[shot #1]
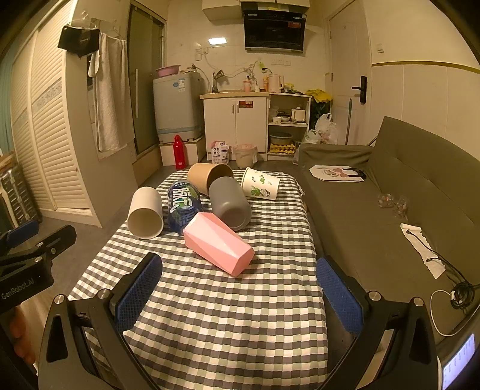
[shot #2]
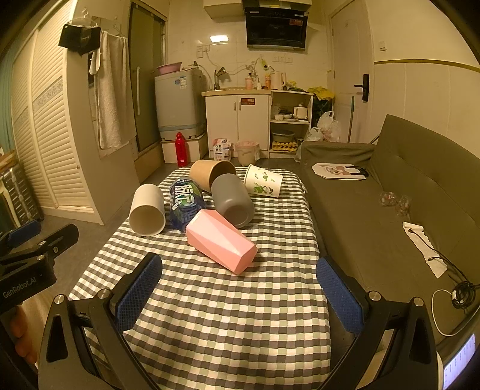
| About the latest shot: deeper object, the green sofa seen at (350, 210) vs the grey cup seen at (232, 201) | green sofa |
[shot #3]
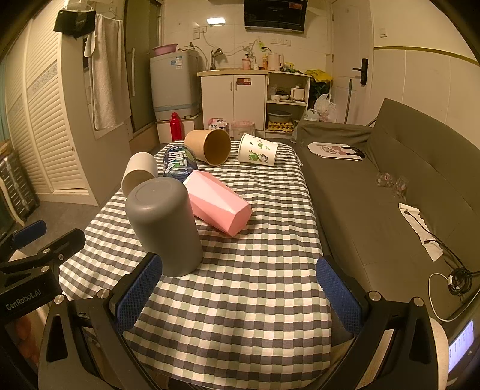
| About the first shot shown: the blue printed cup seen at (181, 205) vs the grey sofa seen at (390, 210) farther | grey sofa |
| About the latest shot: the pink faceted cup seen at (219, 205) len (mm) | 107 |
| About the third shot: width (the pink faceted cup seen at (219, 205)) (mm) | 58 |
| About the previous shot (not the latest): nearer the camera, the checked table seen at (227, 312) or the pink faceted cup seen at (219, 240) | checked table |
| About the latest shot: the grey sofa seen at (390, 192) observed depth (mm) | 688 |
